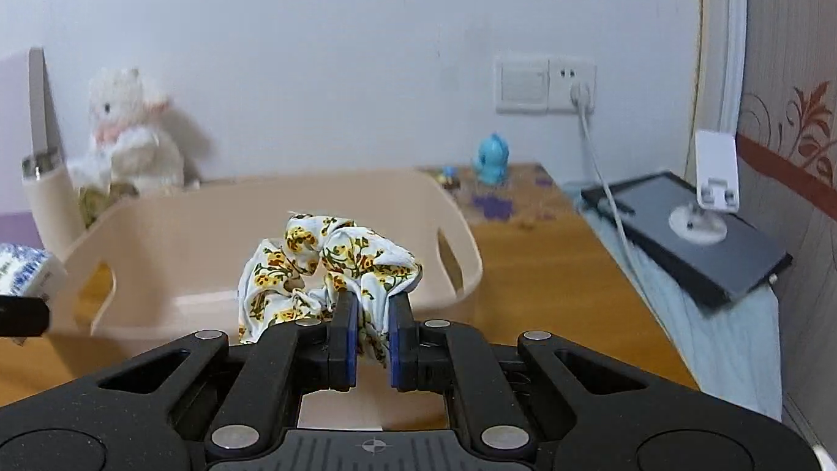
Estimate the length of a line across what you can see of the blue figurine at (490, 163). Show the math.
Actual span ≈ 7.4 cm
Edge pixels: (488, 184), (494, 133)
Span in the image = √((494 - 488)² + (184 - 133)²) = 51 px
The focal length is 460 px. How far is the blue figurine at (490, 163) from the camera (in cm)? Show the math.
Distance from the camera = focal length · actual span / span in the image = 460 · 7.4 / 51 = 66.7 cm
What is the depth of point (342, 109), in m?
0.684
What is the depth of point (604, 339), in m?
0.339
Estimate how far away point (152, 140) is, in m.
0.594
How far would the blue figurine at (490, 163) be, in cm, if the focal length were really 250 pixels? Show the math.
Distance from the camera = focal length · actual span / span in the image = 250 · 7.4 / 51 = 36.3 cm
